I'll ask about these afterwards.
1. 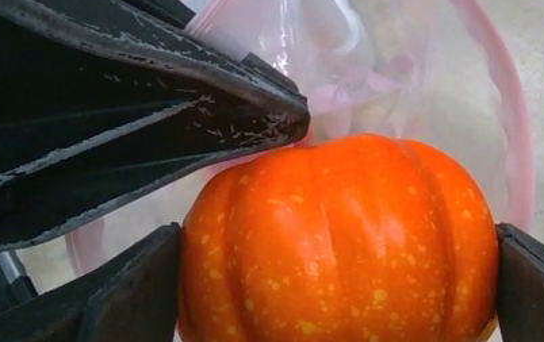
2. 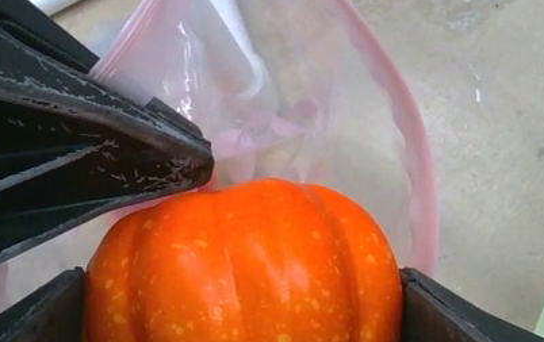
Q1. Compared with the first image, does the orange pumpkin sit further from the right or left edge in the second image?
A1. right

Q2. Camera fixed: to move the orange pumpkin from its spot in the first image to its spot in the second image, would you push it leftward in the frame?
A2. yes

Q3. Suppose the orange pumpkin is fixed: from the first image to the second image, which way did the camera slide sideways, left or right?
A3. right

